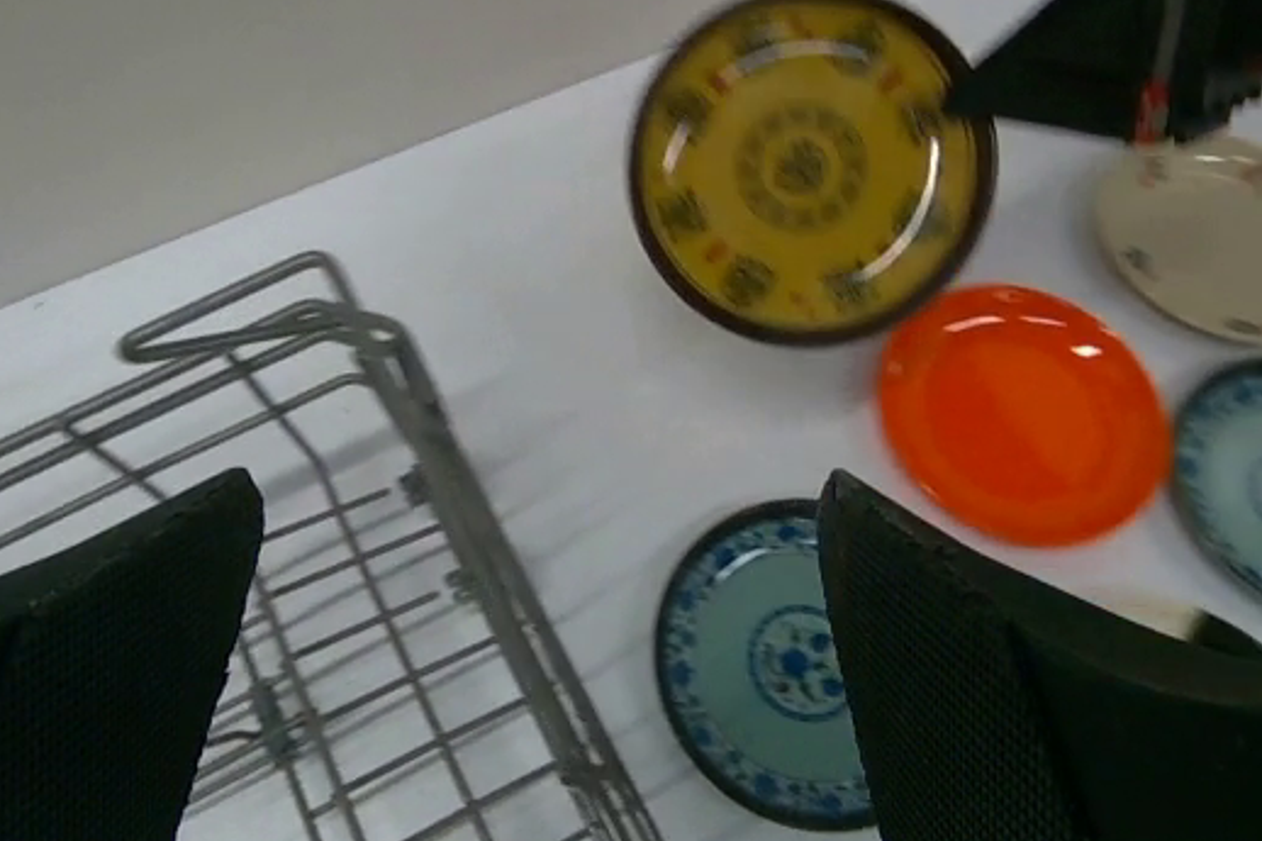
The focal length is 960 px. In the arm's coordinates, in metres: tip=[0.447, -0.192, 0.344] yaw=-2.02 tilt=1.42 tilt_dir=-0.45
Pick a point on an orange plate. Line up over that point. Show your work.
Orange plate: pixel (1022, 413)
Going straight down, the gripper lands at: (540, 782)
Offset right in the picture ≈ 0.252 m
Offset up in the picture ≈ 0.185 m
Picture right, in the arm's axes = (cos(yaw), sin(yaw)) = (cos(-2.02), sin(-2.02)) = (-0.434, -0.901)
Picture up, in the arm's axes = (-sin(yaw), cos(yaw)) = (0.901, -0.434)
Move = offset right · picture right + offset up · picture up = 0.252 · (-0.434, -0.901) + 0.185 · (0.901, -0.434) = (0.057, -0.307) m
New position = tip + move = (0.447, -0.192) + (0.057, -0.307) = (0.504, -0.499) m
Distance to move = √(0.057² + (-0.307)²) = 0.312 m
Lined up before the move (within 0.02 m)? 0.312 ≥ 0.02, so no
